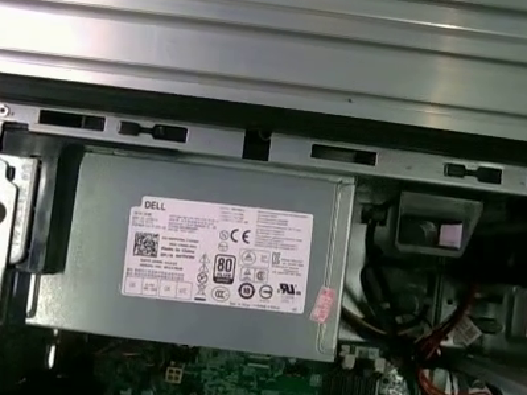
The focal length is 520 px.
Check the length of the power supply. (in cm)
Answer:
11.8 centimeters
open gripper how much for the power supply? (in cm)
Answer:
7.7 centimeters
